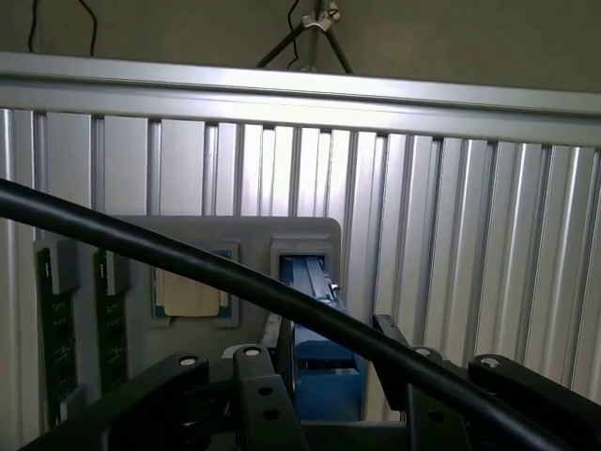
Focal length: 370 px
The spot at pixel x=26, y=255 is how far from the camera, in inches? It's about 10.4 in away.
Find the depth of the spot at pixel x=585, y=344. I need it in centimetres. Approximately 28.3 cm.
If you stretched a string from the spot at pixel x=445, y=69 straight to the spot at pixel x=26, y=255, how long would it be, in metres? Just about 1.177 m.
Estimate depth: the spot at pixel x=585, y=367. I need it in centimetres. About 28.5 cm from the camera.
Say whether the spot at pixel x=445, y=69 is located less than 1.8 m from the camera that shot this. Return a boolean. true
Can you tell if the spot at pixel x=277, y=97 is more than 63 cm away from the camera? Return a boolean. false
